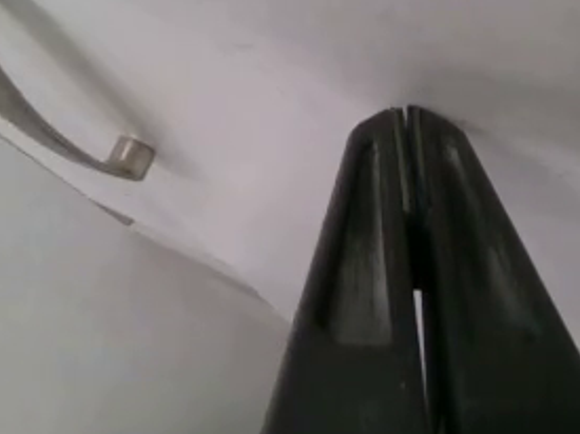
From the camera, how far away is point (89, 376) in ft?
3.219

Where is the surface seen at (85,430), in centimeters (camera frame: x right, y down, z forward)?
(-27.1, 28.5, 96.9)

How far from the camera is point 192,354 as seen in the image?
962mm

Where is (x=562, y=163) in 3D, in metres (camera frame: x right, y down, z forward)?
(0.069, -0.013, 0.167)

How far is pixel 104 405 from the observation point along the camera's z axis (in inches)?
38.19

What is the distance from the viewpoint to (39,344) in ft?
3.288

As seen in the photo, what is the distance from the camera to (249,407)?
3.071ft

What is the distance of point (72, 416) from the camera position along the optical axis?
97.6 centimetres

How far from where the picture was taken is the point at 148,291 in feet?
3.244

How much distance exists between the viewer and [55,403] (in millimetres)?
983

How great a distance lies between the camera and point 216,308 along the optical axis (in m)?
0.970
